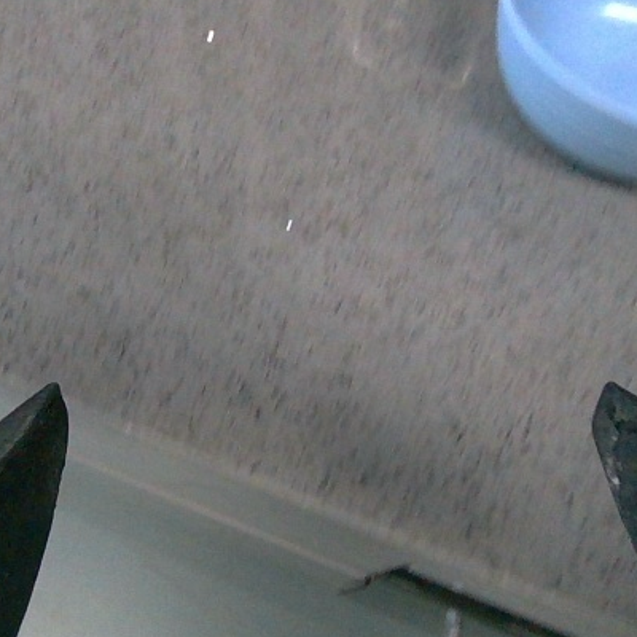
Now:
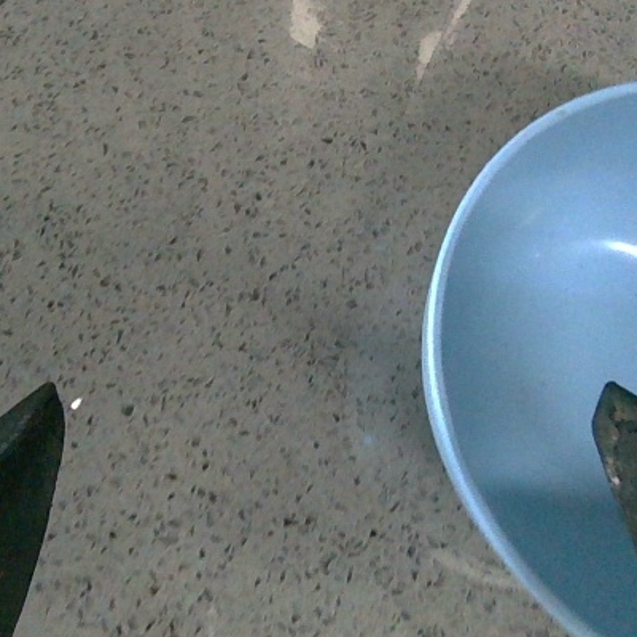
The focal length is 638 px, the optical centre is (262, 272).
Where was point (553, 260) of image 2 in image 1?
[571, 59]
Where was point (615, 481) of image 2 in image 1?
on the gripper
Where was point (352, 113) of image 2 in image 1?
out of view
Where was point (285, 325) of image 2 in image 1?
[401, 92]
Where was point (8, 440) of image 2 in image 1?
on the gripper
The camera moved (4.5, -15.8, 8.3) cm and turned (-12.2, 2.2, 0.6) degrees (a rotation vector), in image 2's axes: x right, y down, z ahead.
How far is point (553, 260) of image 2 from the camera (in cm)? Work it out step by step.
Match in image 1: (571, 59)
Lens distortion: small
Corrected for the turn = (571, 59) rotated by (12.2, -2.2, -0.6) degrees = (568, -104)
Parallax in y = -104 - 260 = -364 px
Pixels from centre = -104 - 272 = -376 px
Depth = (focal length · move down - pixels from centre · move ahead) / parallax = (638 · (-15.8) - (-376) · 8.3) / (-364) = (-10080.4 - (-3120.8)) / (-364) = -6959.6 / (-364) = 19.1 cm
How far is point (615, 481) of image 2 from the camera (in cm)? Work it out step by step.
Match in image 1: it moves with the camera, so can't triangulate
Depth ≈ 9.5 cm
